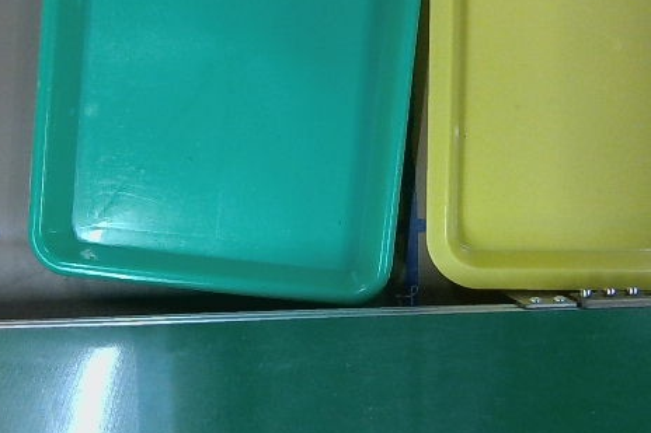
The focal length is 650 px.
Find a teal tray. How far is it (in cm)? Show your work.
Location: (227, 46)
Opposite edges: (40, 74), (406, 105)
Span in pixels = √((406 - 40)² + (105 - 74)²) = 367 px
Real span ≈ 24.9 cm
Depth = focal length × real span / span in pixels = 650 × 24.9 / 367 = 44.1 cm
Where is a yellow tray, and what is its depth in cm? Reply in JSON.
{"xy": [596, 154], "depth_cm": 45.5}
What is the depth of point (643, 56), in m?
0.448
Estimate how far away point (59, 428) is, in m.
0.417
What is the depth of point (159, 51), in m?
0.461
